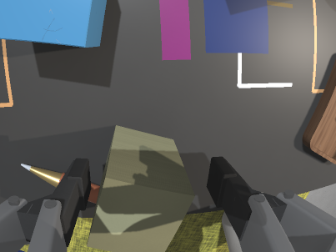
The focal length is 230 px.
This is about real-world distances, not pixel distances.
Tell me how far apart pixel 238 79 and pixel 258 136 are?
0.175 ft

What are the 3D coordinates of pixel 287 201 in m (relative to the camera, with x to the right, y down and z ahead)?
(0.049, 0.031, 0.084)

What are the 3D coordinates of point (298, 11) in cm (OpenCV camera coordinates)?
(11.2, -8.8, 15.8)

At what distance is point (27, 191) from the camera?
17.7 cm

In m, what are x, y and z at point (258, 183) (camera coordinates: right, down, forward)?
(0.087, 0.055, 0.207)

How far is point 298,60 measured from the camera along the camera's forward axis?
17.2 centimetres

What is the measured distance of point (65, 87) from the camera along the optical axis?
15.2cm

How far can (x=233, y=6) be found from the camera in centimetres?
15.0

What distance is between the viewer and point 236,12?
152 mm

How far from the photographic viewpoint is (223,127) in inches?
7.11

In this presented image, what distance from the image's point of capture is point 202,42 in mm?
156

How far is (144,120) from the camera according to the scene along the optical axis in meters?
0.169

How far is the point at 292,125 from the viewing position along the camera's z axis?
0.191 meters
